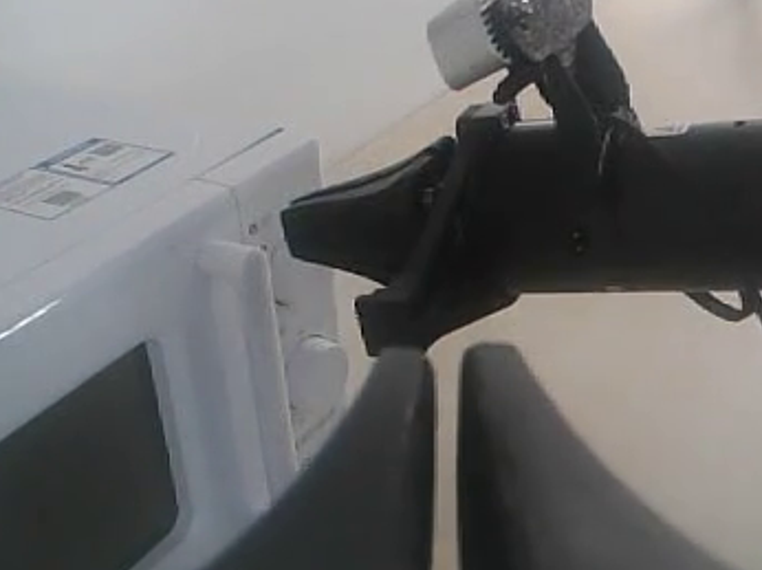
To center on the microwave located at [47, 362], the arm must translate left.
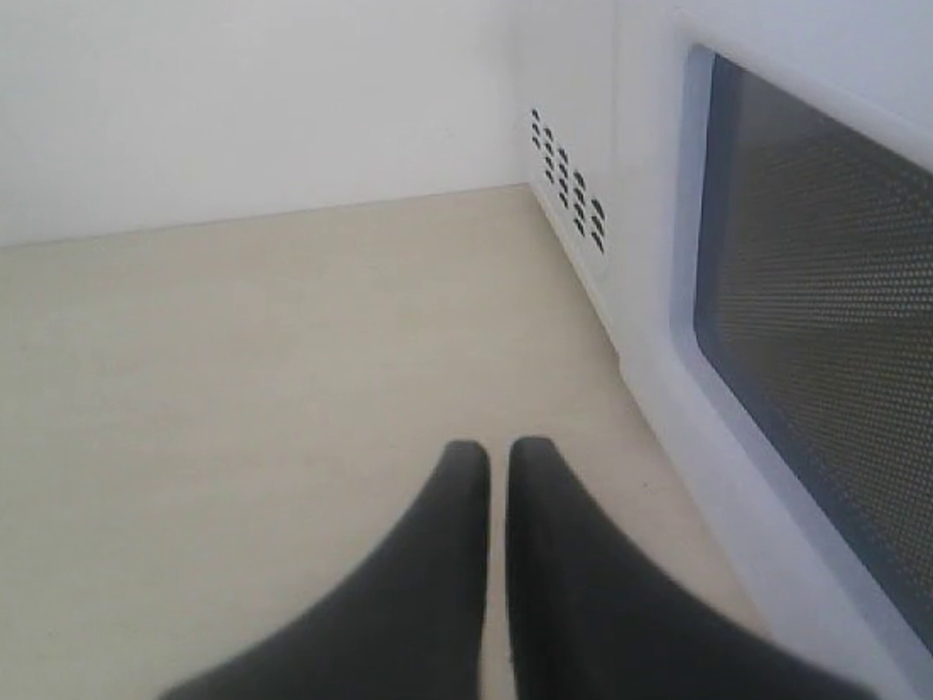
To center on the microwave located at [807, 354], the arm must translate right.
